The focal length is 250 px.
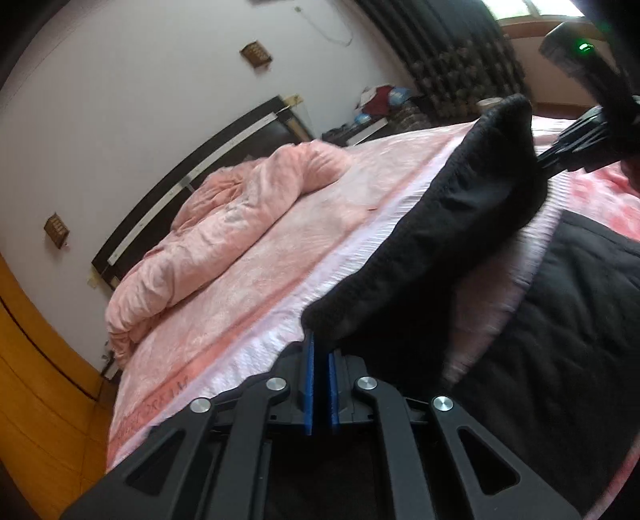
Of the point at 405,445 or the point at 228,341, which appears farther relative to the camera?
the point at 228,341

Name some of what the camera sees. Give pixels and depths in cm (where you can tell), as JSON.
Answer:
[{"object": "black pants", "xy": [448, 224]}, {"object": "dark headboard", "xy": [192, 176], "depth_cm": 146.2}, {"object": "wooden wardrobe", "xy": [36, 380]}]

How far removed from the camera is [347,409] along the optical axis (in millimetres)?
66

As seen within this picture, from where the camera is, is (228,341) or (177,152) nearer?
(228,341)

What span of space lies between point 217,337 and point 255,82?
1907mm

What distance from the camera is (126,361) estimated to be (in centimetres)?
86.5

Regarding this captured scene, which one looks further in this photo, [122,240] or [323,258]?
[122,240]

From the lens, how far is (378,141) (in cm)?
99.9

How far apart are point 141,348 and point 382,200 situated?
1.069 m

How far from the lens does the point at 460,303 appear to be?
237mm

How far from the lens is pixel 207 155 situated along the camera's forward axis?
1.474 m

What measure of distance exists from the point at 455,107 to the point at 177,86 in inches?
97.33

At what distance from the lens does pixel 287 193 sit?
83.6 centimetres

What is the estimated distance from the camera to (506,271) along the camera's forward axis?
22.3 cm

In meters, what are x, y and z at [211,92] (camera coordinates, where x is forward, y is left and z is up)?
(1.349, 0.804, 1.341)

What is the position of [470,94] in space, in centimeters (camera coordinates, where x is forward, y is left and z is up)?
(154.8, -142.9, 169.1)

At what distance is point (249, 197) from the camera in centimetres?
82.9

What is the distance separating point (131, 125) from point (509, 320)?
7.011 feet
